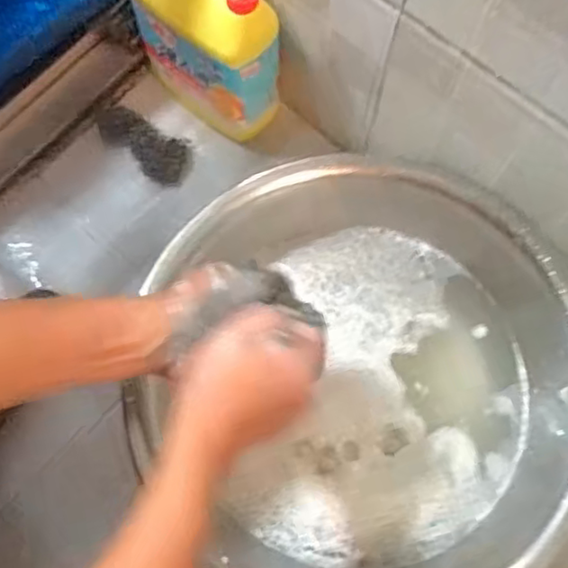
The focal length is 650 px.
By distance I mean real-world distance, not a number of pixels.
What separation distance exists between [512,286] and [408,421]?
22.2cm

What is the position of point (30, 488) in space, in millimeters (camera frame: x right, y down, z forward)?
(-298, 240, 747)

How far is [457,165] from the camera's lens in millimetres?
669

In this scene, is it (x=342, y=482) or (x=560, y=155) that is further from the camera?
(x=342, y=482)

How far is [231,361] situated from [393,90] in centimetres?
36.1

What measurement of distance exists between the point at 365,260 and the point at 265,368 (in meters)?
0.360

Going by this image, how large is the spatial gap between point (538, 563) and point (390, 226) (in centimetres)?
37.9

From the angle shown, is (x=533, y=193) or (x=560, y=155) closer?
(x=560, y=155)

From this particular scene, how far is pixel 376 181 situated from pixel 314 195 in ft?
0.227

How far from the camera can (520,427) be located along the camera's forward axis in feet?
2.317

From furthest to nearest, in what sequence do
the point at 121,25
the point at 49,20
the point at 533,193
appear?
the point at 121,25 → the point at 49,20 → the point at 533,193

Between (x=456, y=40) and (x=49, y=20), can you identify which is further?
(x=49, y=20)

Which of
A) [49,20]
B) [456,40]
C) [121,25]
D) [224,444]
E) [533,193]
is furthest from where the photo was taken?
[121,25]

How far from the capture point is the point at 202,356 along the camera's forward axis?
17.49 inches

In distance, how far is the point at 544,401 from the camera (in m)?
0.700

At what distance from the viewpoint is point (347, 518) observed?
67.8cm

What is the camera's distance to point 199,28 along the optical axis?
0.674 meters

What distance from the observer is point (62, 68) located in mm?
827

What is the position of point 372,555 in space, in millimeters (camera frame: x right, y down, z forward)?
(90, 278, 664)

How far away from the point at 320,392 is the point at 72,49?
0.531m

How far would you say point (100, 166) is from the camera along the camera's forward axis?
850mm

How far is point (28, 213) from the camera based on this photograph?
83.8 cm

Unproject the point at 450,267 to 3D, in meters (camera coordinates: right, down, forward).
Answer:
(0.194, -0.019, 0.761)
